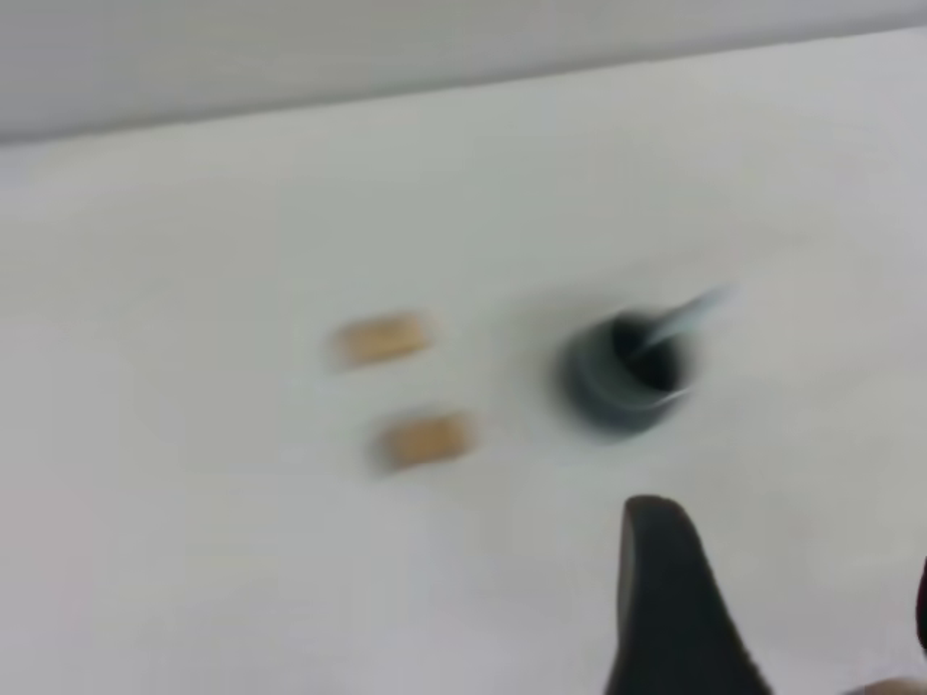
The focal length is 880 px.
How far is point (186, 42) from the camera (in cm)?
66.6
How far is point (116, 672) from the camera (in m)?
0.576
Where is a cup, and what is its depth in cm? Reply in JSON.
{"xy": [623, 380], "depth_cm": 63.8}
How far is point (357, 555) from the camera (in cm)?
62.8
